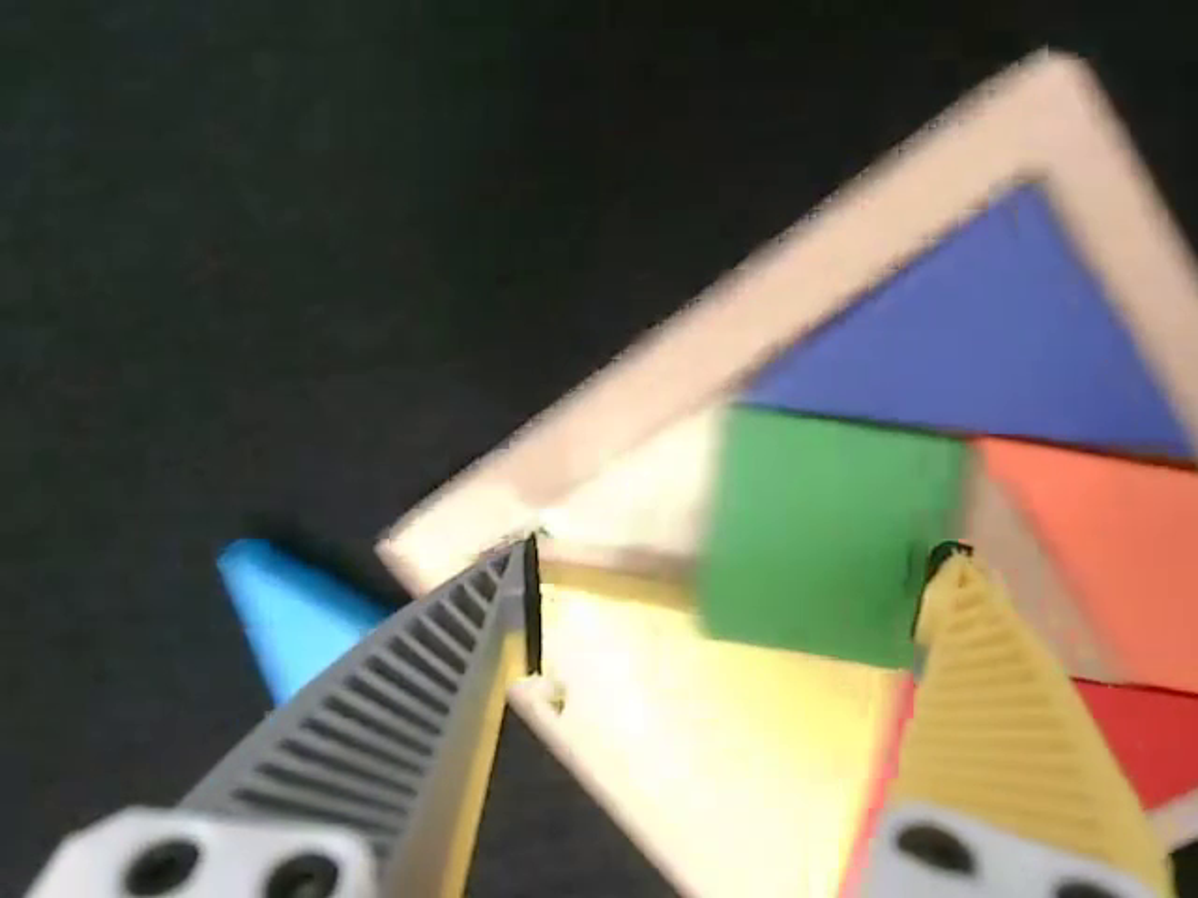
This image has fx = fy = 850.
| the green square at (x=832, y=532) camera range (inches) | 5.2 |
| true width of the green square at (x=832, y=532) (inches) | 1.3 |
